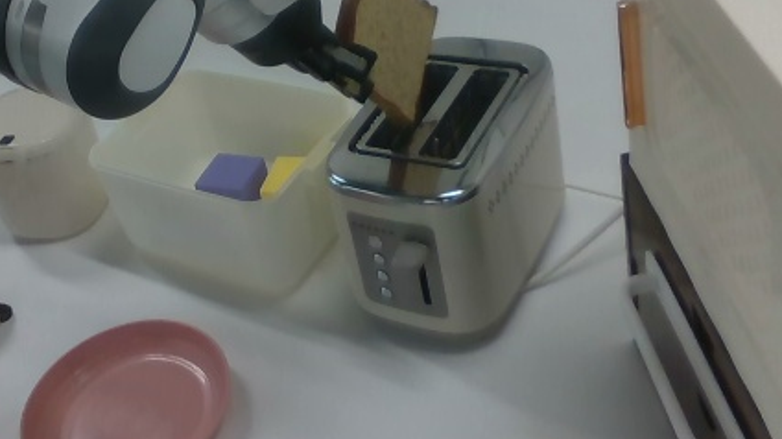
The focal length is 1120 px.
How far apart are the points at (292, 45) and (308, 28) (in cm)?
1.7
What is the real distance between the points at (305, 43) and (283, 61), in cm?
2.2
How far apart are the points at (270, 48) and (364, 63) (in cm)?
7.7
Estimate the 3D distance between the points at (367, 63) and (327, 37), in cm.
3.7
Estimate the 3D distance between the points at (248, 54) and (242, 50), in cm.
0.6
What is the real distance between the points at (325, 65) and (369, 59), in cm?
3.7
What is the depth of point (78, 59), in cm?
68.1
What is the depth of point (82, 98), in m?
0.696
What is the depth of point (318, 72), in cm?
88.2
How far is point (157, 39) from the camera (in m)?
0.697
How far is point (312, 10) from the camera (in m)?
0.831
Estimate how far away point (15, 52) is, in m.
0.718
